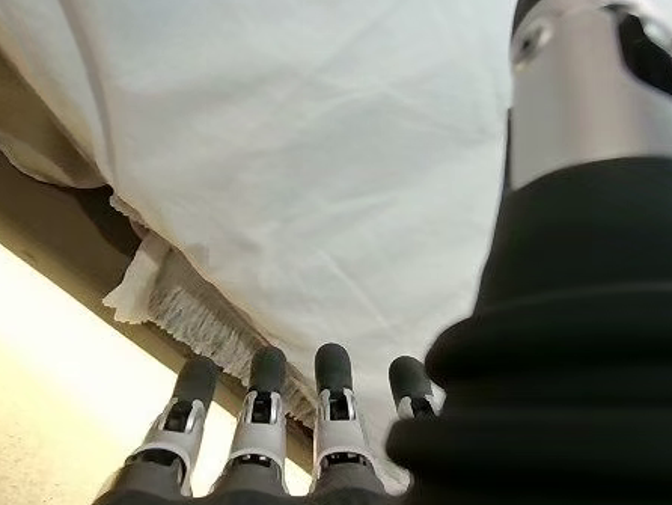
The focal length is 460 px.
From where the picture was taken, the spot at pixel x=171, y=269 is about 28.3 centimeters away.
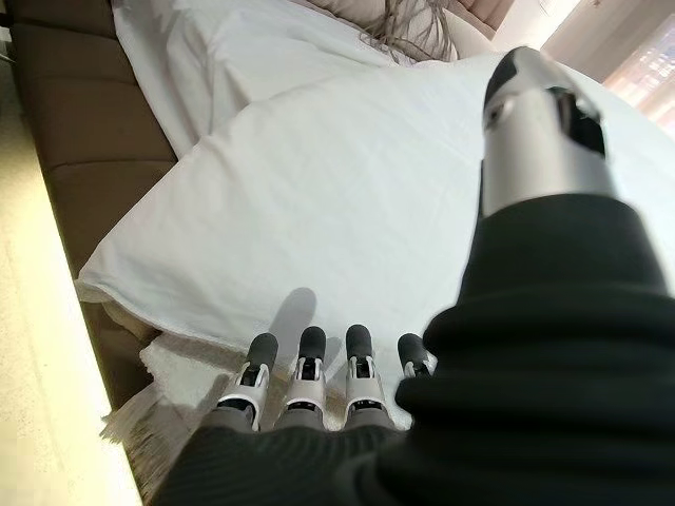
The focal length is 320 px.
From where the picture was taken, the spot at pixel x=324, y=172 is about 22.4 centimeters away.
